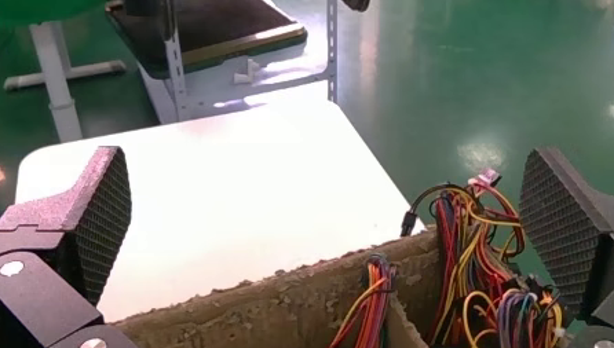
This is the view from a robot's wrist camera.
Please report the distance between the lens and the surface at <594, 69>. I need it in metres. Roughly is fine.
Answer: Roughly 2.54m.
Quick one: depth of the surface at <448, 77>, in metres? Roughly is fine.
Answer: 2.51m, roughly.
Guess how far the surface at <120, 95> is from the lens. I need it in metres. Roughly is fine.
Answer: Looks like 2.47m.
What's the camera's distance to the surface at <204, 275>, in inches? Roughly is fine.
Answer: The surface at <204, 275> sits about 33in away.
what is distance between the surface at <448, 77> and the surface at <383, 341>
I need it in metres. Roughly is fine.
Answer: They're about 2.18m apart.
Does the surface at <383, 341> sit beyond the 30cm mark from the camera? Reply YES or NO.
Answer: YES
